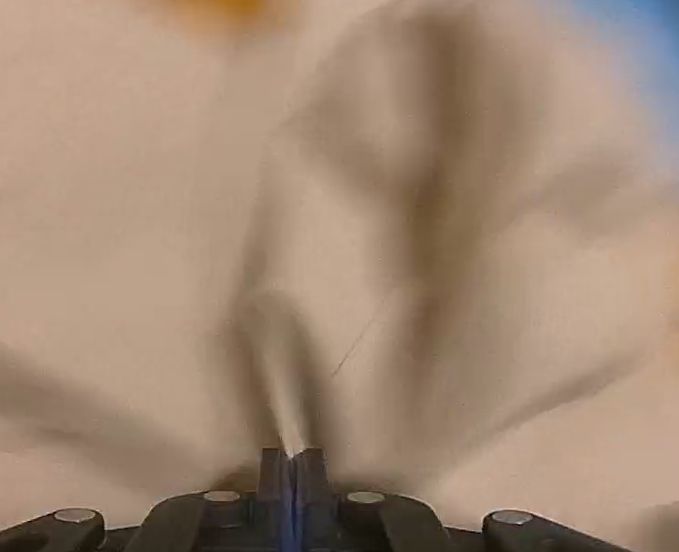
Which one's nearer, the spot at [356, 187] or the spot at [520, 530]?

spot at [520, 530]

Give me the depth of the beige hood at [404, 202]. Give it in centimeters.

20.8

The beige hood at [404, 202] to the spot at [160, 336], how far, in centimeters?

8.6

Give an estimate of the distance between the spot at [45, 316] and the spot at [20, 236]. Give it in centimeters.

2.2

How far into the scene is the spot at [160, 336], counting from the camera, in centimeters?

16.7

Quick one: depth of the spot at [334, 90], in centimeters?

21.3

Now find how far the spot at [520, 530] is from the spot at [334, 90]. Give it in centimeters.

15.8

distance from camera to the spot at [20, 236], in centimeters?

15.9

